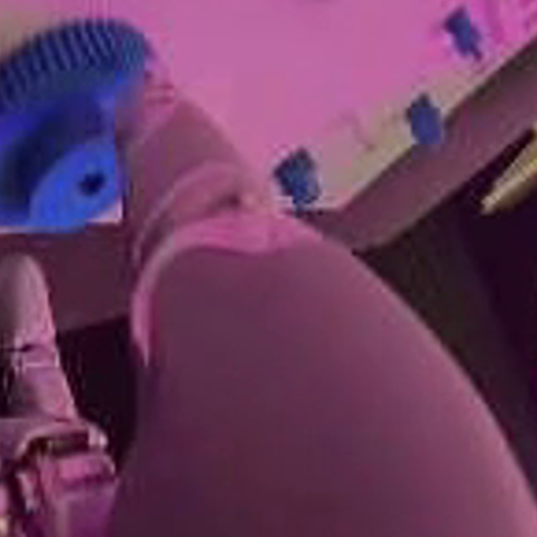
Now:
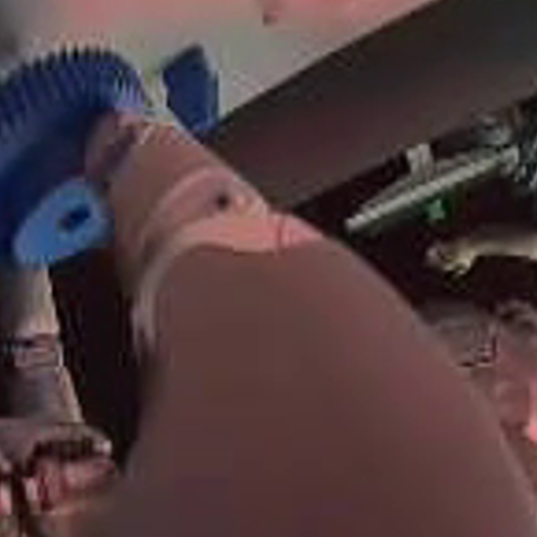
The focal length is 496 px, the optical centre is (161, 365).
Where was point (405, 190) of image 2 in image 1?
[535, 157]
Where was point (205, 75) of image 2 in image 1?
[434, 112]
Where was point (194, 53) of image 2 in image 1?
[425, 99]
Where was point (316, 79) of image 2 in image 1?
[483, 92]
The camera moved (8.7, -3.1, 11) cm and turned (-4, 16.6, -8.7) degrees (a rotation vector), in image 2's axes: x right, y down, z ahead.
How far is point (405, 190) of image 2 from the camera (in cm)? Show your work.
Same point in image 1: (535, 157)
Lens distortion: too large to triangulate
Depth by eye: about 145.1 cm
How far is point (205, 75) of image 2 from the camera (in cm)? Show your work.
Same point in image 1: (434, 112)
Lens distortion: too large to triangulate
Depth by eye: about 18.3 cm
